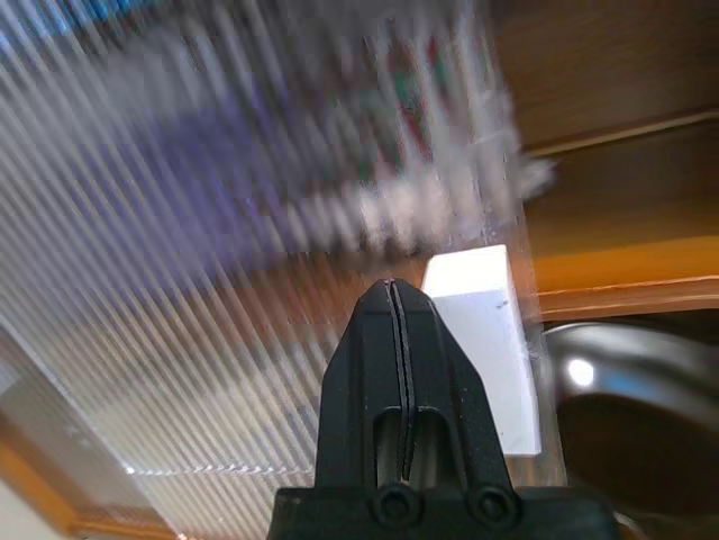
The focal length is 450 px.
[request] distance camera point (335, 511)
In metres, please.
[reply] 0.060 metres
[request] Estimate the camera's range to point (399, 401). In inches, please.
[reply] 2.8 inches
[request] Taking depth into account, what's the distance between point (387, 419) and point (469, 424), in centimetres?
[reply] 1.3 centimetres
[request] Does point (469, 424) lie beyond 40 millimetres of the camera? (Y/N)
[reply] Y
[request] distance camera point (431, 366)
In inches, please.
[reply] 3.0 inches
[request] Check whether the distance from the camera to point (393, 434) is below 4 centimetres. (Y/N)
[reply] N
